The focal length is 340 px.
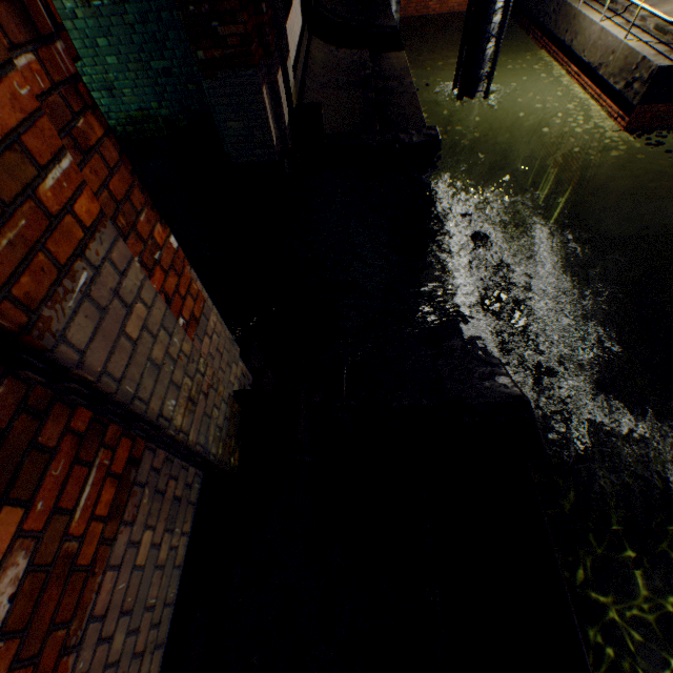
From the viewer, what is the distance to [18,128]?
78 cm

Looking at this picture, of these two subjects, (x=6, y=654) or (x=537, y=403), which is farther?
(x=537, y=403)

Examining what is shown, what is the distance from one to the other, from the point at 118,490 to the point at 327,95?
7.09 metres

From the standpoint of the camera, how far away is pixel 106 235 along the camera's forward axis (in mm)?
1078

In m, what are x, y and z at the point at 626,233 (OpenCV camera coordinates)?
(8.45, -2.99, 9.81)

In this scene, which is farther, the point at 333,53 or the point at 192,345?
the point at 333,53

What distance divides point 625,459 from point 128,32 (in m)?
11.7

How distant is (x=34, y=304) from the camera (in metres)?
0.82

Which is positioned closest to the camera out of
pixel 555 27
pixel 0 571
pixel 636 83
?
pixel 0 571

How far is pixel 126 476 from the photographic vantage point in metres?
1.43

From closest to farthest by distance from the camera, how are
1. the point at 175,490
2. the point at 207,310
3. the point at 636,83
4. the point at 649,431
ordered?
the point at 175,490, the point at 207,310, the point at 636,83, the point at 649,431

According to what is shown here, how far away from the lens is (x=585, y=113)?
8.66 metres

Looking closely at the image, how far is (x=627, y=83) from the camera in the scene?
723 cm

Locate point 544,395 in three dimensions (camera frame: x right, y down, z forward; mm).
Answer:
(5227, 1495, 8469)

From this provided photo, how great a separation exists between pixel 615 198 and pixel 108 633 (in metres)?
12.2

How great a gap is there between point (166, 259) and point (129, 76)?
4777 mm

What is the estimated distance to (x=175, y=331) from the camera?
1488mm

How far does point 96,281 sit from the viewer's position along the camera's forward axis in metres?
1.03

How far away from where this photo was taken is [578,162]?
896 centimetres

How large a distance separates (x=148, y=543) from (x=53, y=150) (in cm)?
160

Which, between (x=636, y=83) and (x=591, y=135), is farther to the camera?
(x=591, y=135)

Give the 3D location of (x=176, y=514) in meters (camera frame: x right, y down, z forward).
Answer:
(-0.86, 0.95, 1.80)

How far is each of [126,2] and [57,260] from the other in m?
5.14
